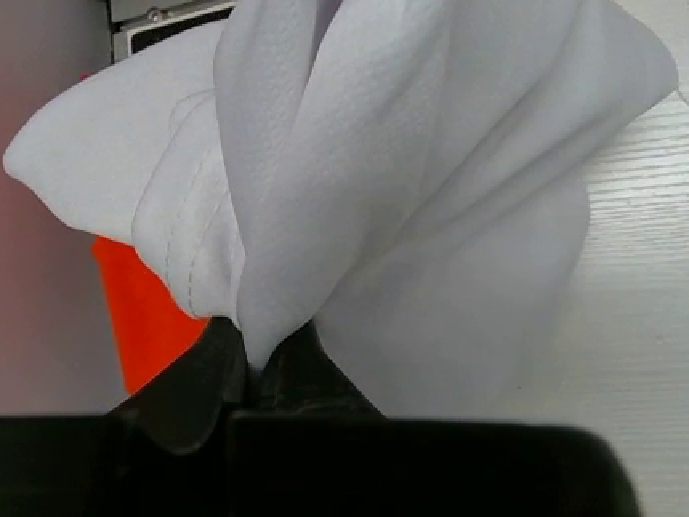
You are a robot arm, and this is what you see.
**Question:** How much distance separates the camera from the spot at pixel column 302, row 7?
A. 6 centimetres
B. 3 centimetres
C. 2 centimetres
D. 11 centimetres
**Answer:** D

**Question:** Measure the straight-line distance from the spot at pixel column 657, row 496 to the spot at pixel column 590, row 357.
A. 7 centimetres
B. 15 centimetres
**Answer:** A

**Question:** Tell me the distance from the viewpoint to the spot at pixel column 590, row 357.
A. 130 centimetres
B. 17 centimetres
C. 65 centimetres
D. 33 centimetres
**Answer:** D

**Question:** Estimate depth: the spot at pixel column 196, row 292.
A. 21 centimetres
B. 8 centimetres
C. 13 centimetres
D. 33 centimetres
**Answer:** C

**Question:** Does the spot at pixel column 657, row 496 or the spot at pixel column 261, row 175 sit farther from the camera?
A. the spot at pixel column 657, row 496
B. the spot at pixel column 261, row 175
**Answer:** A

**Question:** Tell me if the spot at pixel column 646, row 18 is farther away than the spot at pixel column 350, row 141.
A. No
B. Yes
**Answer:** B

